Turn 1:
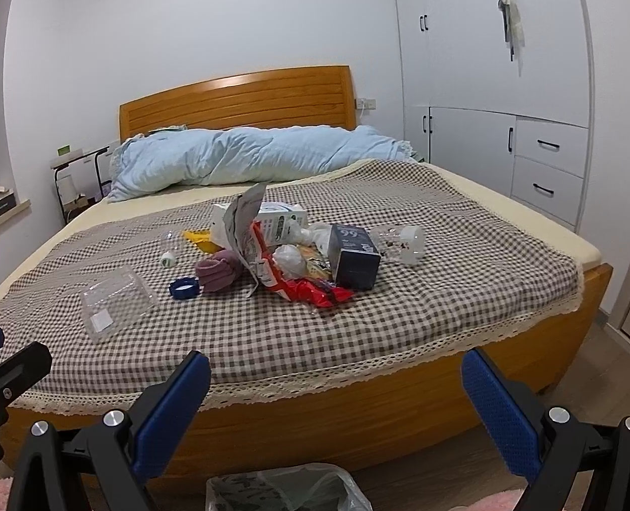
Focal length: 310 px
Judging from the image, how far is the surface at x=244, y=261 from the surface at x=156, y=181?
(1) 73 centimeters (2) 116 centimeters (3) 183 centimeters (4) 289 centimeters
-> (2)
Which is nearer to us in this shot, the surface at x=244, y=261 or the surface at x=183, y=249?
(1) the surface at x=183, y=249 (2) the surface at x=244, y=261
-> (2)
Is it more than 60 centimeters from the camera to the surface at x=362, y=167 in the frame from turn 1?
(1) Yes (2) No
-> (1)
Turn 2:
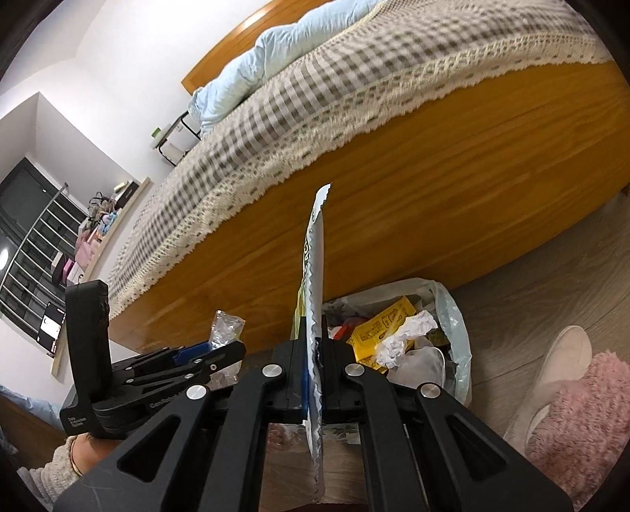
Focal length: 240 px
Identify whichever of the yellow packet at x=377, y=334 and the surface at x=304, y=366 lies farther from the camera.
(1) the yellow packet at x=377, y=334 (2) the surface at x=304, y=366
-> (1)
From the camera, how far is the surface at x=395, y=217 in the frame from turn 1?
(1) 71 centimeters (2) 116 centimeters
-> (1)
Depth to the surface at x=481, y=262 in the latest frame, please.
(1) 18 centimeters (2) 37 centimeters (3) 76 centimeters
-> (2)
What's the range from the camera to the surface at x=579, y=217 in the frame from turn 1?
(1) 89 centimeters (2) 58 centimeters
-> (1)
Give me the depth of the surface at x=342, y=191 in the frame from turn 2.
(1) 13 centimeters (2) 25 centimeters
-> (2)
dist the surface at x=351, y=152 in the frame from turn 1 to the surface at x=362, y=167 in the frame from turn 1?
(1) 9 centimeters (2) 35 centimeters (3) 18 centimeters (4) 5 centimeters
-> (1)
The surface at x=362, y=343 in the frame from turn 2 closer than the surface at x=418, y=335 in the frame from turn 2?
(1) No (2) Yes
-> (1)
